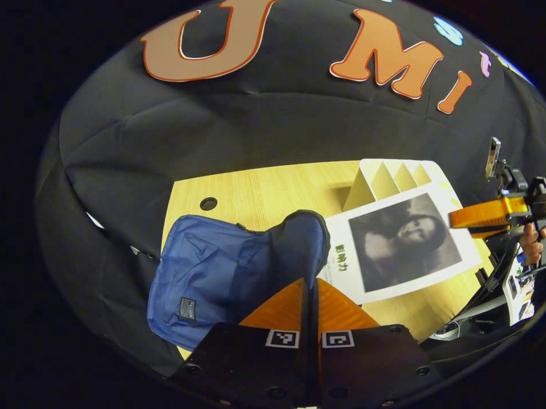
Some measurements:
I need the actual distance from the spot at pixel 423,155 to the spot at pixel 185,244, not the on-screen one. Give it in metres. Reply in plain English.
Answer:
Close to 1.083m.
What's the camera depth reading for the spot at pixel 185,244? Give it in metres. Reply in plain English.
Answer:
0.329m or so.
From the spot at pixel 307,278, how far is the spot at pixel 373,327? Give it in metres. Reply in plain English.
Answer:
About 0.077m, straight-line.
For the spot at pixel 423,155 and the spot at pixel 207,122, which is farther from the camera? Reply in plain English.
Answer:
That's the spot at pixel 423,155.
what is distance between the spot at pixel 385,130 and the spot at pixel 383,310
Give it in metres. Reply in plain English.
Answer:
Roughly 0.677m in a straight line.
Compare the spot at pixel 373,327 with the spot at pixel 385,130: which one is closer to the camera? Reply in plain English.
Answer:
the spot at pixel 373,327
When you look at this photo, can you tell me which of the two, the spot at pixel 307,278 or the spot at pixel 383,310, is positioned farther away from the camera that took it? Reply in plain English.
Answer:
the spot at pixel 383,310
